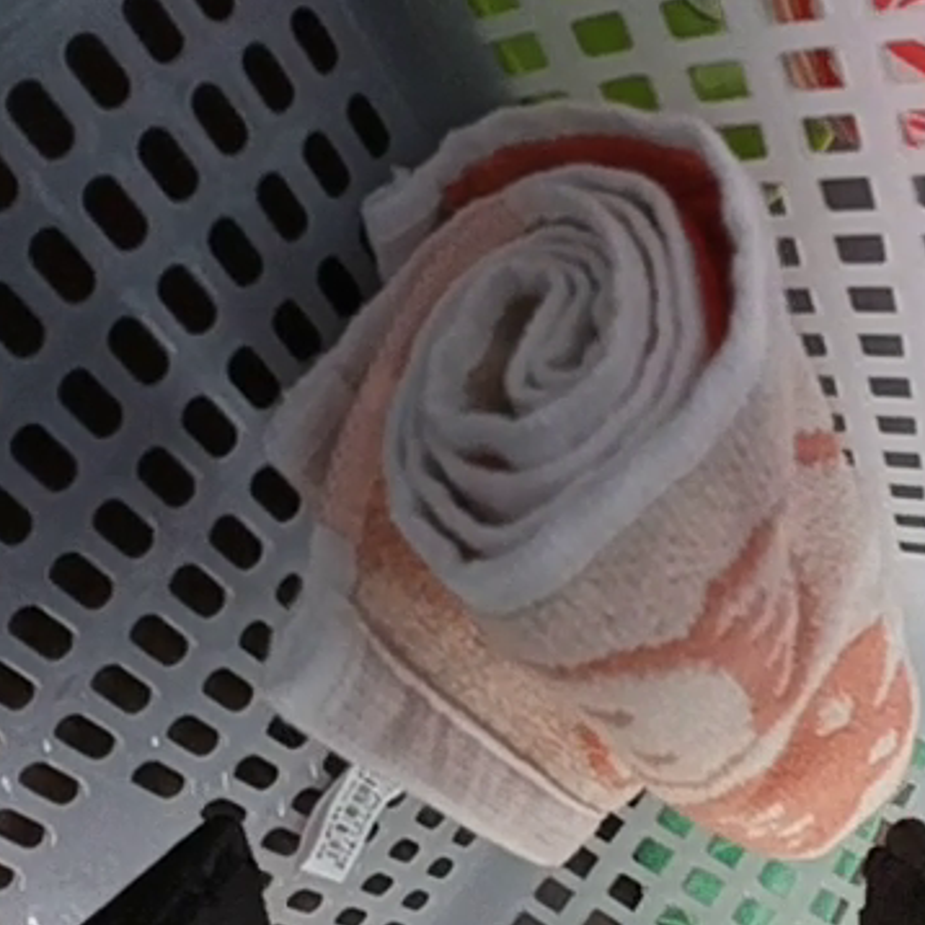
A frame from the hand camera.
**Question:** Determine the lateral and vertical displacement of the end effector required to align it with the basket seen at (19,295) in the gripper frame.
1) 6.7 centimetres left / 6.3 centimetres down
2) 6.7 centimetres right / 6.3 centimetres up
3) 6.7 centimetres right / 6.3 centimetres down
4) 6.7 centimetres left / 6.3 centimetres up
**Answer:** 4

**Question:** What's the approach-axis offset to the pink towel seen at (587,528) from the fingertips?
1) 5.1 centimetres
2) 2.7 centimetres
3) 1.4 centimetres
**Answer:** 3

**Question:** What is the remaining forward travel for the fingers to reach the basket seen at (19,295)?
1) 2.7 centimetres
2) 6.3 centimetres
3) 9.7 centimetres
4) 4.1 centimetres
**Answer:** 1

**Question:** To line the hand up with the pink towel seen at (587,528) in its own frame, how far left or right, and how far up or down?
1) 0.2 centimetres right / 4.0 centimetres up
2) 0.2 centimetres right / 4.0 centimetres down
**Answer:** 1

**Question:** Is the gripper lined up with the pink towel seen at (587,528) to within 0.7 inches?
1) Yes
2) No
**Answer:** 2

